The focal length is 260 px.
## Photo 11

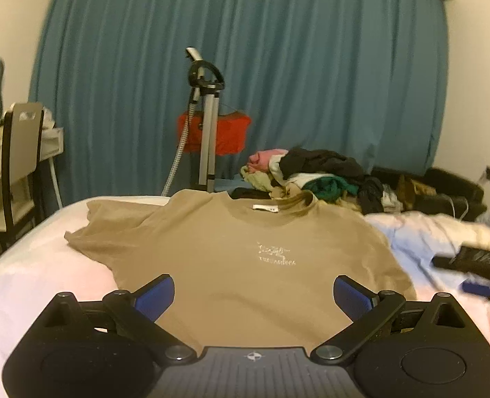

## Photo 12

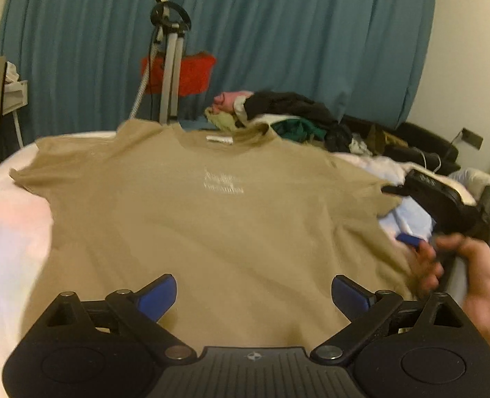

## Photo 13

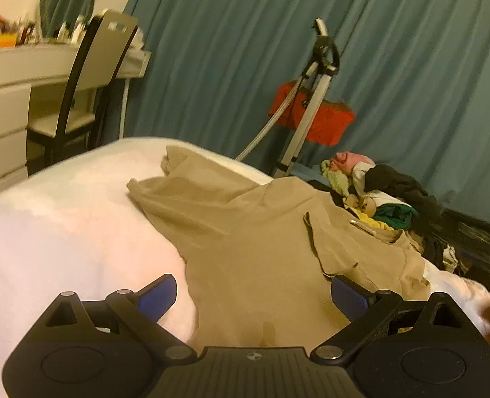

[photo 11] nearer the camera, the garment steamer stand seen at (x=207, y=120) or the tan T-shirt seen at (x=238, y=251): the tan T-shirt
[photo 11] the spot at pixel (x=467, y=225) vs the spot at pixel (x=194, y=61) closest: the spot at pixel (x=467, y=225)
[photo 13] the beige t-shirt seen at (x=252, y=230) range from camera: 329mm
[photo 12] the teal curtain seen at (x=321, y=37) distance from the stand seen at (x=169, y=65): 1004mm
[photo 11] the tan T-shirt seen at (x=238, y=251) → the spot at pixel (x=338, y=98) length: 1436mm
